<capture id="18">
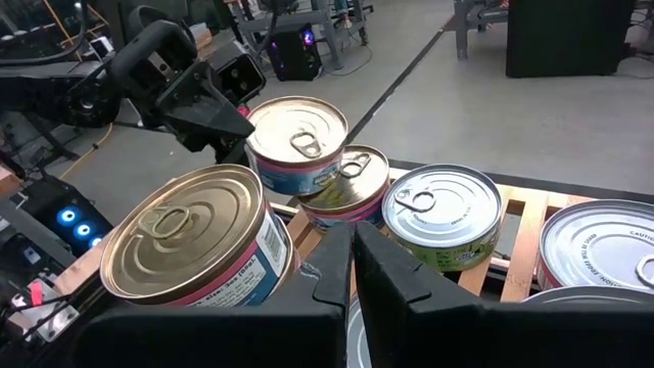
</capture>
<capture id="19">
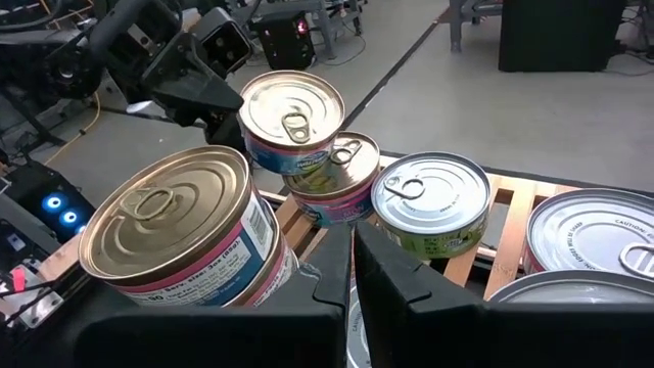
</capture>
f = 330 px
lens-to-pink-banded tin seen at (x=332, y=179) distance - 26.6 centimeters
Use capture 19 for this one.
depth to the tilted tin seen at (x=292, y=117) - 25.5 centimeters
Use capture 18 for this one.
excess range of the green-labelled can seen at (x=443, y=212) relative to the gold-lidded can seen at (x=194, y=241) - 8.2 centimeters
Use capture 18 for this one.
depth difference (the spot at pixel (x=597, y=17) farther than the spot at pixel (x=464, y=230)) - 175.8 centimeters
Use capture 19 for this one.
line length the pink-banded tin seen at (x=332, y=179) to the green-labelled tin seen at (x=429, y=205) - 7.7 centimeters
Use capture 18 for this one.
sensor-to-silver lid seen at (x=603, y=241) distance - 19.8 centimeters
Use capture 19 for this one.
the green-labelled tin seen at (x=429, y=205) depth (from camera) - 23.8 centimeters
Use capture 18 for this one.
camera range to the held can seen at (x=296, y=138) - 26.4 centimeters
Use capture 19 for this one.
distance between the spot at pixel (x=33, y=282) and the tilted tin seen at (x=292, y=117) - 60.4 centimeters
